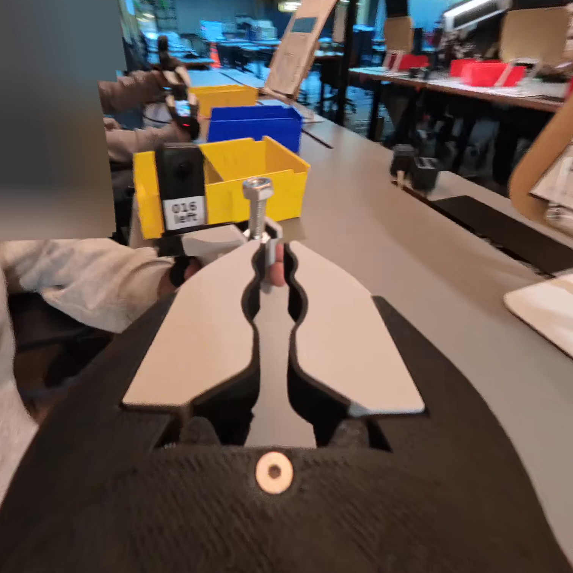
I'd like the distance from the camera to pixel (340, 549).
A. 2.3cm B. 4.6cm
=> B
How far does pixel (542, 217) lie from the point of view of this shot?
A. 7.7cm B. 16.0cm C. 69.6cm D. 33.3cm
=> D
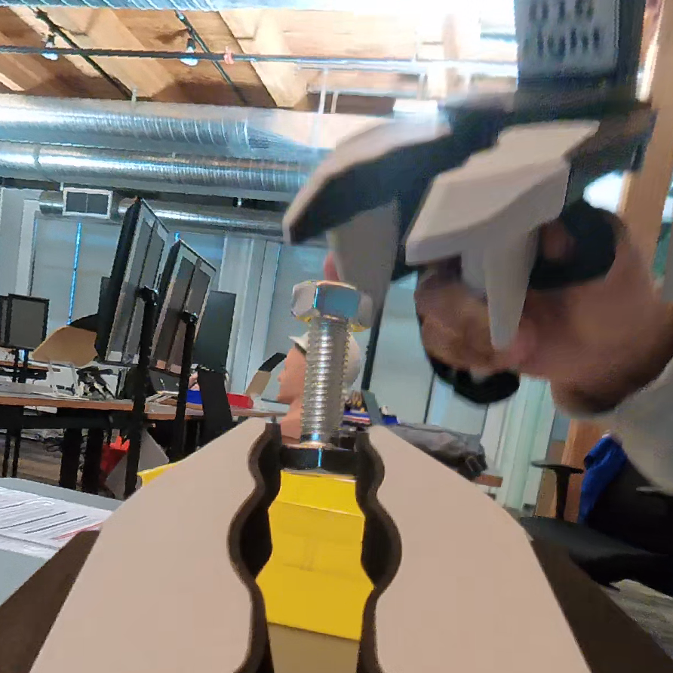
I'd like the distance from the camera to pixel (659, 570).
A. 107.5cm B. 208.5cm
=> B
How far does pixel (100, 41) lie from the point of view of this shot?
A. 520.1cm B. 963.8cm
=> A
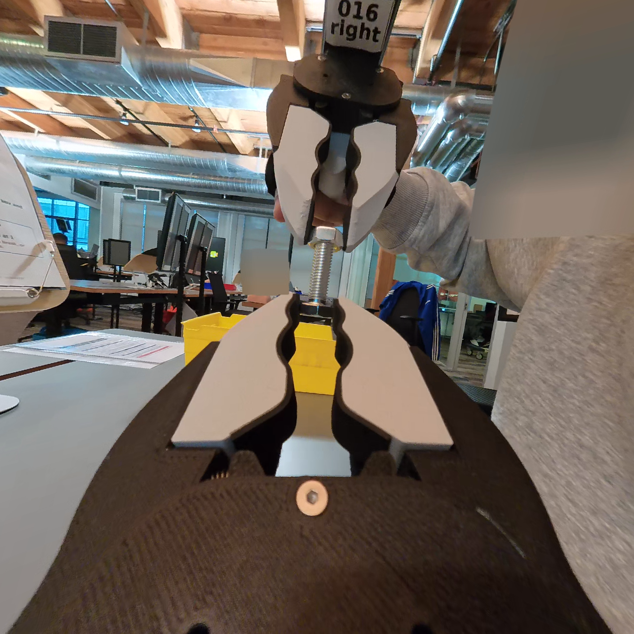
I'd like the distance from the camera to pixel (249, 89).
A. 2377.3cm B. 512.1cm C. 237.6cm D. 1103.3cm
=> C
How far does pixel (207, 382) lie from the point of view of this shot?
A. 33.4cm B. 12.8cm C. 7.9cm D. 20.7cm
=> C
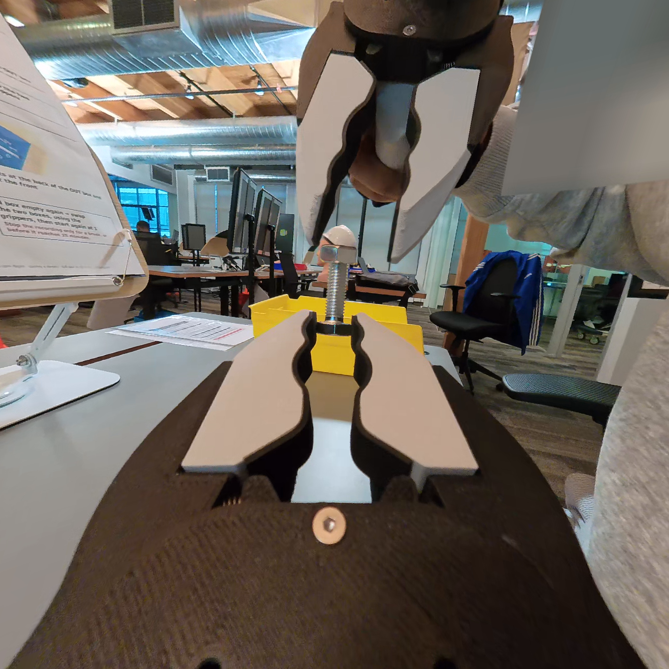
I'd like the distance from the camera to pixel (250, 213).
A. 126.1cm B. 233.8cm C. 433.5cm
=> A
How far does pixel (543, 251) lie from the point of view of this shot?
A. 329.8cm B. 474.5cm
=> B
